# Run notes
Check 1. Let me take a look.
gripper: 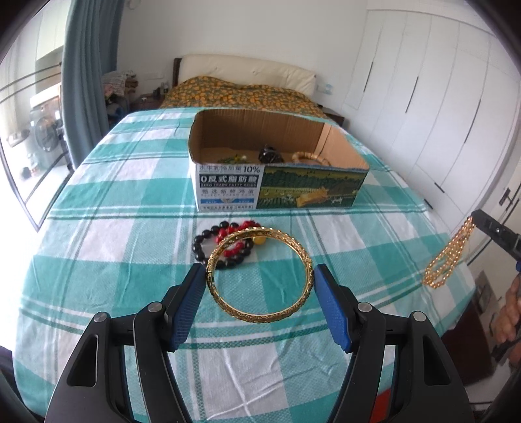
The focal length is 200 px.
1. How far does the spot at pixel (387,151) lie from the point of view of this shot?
192.6 centimetres.
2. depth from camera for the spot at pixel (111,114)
144.5 centimetres.
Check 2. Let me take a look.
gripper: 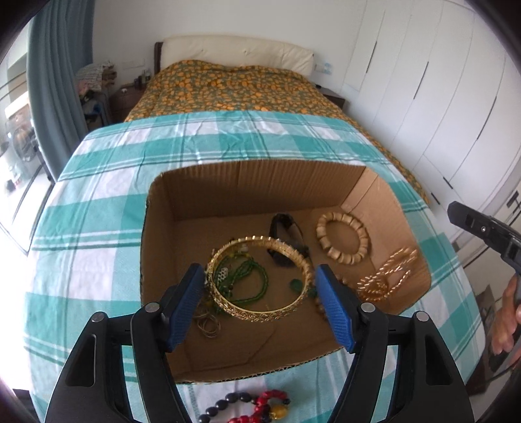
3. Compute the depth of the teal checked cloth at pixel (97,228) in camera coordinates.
23.5 centimetres.
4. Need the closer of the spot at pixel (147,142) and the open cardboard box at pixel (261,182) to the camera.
The open cardboard box at pixel (261,182).
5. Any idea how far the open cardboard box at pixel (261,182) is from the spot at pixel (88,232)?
27.2 centimetres.
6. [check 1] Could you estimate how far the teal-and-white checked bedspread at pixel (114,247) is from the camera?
21.1 centimetres.
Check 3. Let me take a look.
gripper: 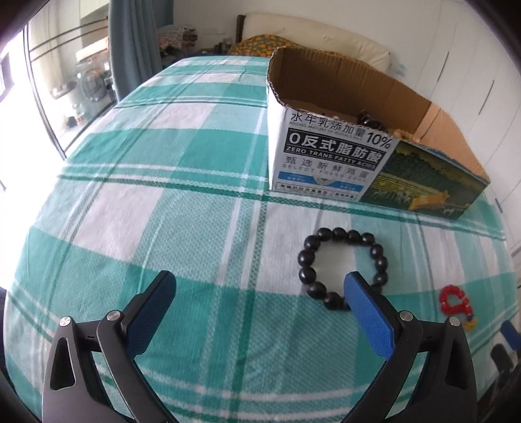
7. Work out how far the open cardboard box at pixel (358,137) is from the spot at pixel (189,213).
14.1 centimetres.
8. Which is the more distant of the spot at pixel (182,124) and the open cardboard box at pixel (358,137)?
The spot at pixel (182,124).
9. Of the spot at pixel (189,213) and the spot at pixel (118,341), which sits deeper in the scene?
The spot at pixel (189,213).
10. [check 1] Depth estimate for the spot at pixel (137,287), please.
18.4 centimetres.
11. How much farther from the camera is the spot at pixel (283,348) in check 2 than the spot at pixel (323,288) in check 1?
8.3 centimetres.
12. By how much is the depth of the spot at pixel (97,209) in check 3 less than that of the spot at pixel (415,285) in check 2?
3.4 centimetres.
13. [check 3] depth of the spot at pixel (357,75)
22.4 centimetres.
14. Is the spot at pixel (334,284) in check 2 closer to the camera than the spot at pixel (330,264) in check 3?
Yes.
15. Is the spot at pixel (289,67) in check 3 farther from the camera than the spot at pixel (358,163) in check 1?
No.
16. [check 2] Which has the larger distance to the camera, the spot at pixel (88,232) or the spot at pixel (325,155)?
The spot at pixel (325,155).
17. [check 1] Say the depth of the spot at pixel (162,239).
23.8 centimetres.
